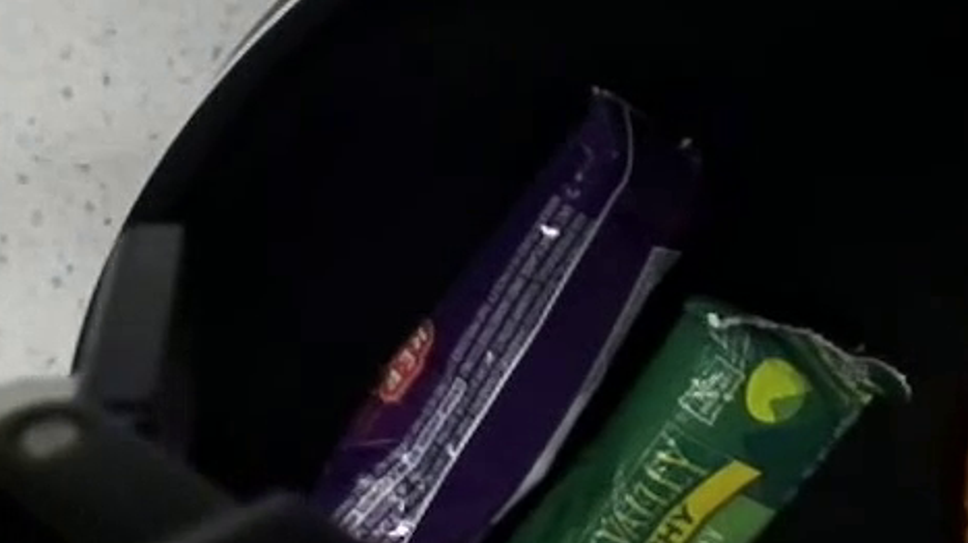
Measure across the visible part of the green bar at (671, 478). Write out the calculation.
Physical size ≈ 4.1 cm
Endpoints: (604, 427), (753, 540)
Size in the image = sqrt((753 - 604)^2 + (540 - 427)^2) = 187 px
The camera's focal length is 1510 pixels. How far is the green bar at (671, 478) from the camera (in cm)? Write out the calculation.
Depth = focal length * physical size / size in the image = 1510 * 4.1 / 187 = 33.1 cm
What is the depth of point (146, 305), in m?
0.140
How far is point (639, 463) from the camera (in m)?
0.329
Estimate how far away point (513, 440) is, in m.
0.313
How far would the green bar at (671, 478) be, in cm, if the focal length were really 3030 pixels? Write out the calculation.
Depth = focal length * physical size / size in the image = 3030 * 4.1 / 187 = 66.4 cm
